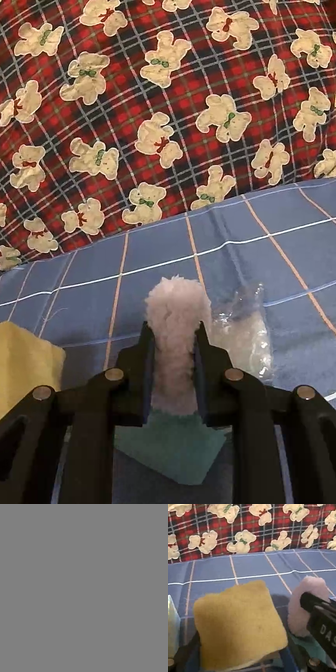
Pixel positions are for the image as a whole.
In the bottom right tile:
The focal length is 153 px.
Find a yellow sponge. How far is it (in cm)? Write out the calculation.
Pixel: (238, 626)
Opposite edges: (199, 639), (278, 614)
Size in the image = √((278 − 199)² + (639 − 614)²) = 83 px
Real size ≈ 5.7 cm
Depth = focal length × real size ÷ size in the image = 153 × 5.7 ÷ 83 = 10.5 cm
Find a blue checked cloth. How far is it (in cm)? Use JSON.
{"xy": [333, 570], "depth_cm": 32.8}
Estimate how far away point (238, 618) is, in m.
0.100
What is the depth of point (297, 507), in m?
0.325
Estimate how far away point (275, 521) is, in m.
0.348
